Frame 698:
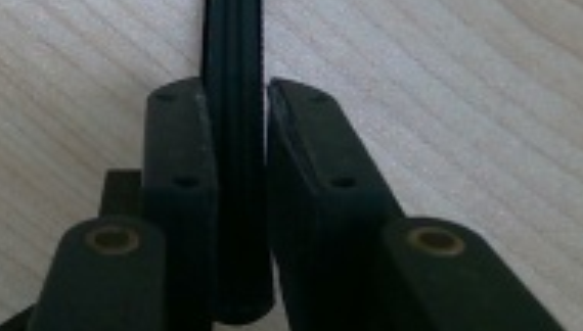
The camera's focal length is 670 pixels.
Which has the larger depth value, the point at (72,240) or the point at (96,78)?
point at (96,78)
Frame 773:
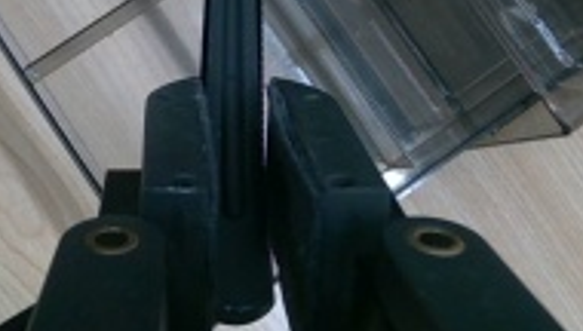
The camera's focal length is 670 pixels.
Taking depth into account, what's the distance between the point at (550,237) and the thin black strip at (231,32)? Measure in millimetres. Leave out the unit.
212
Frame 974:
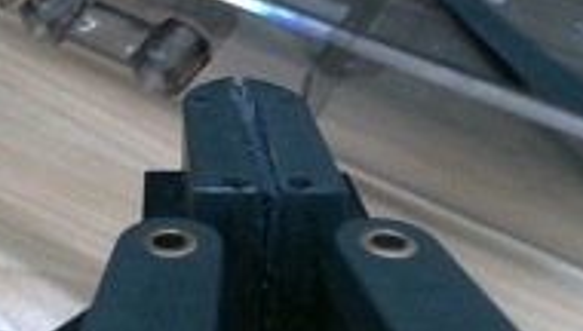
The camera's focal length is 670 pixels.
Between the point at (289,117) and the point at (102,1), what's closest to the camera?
point at (289,117)
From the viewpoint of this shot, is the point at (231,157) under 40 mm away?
no
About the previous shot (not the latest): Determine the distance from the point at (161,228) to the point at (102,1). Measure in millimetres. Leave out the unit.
182
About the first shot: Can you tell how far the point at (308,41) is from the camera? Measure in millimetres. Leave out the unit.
122
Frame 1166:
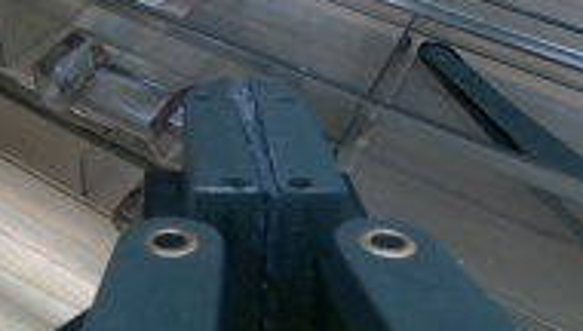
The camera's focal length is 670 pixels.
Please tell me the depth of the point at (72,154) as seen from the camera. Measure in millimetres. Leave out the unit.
185
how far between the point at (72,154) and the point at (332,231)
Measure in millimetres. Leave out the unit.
130
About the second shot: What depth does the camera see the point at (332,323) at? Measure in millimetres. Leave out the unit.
81
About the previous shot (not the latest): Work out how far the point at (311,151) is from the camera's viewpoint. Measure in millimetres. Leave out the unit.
88
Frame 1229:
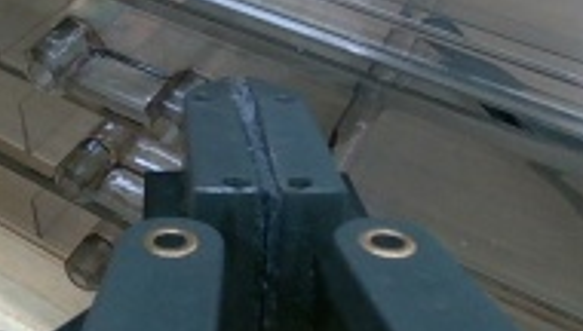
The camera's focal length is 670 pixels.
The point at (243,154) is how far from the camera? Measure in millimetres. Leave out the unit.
84
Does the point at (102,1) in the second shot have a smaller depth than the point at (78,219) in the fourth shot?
no
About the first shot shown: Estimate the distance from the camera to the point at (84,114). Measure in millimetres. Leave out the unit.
114
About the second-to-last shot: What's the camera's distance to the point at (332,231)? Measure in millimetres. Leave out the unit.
74
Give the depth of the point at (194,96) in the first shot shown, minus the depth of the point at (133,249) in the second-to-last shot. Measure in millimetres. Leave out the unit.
24
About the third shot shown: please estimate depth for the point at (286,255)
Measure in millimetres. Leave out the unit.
82
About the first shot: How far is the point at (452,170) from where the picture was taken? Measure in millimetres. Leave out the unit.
132
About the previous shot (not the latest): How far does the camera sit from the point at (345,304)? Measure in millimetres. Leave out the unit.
70
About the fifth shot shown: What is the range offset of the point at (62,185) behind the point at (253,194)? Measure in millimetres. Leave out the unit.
67
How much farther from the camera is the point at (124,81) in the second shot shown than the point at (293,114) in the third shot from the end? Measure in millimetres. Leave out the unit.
139
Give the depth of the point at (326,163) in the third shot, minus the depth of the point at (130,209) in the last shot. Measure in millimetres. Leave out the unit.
-54
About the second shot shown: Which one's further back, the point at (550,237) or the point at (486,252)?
point at (550,237)
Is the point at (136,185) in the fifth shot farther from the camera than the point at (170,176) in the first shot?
yes
